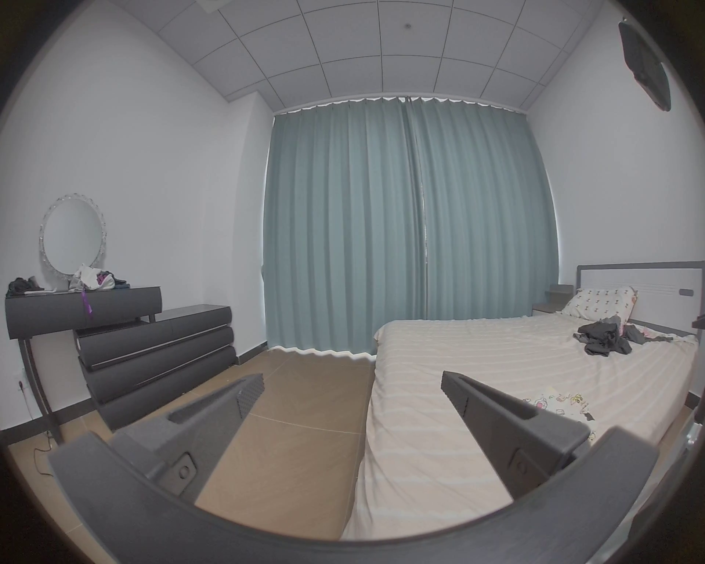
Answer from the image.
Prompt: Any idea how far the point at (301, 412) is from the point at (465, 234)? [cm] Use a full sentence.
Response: The 3D distance between the point at (301, 412) and the point at (465, 234) comes to 198.5 centimeters.

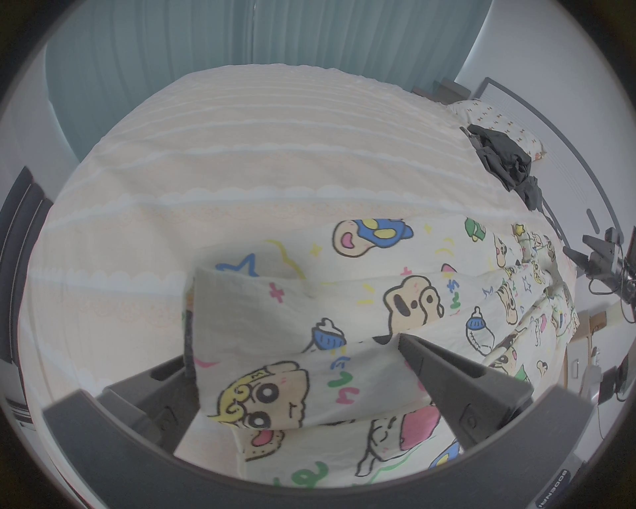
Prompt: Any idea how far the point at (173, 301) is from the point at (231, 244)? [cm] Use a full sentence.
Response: The 3D distance between the point at (173, 301) and the point at (231, 244) comes to 5.2 centimeters.

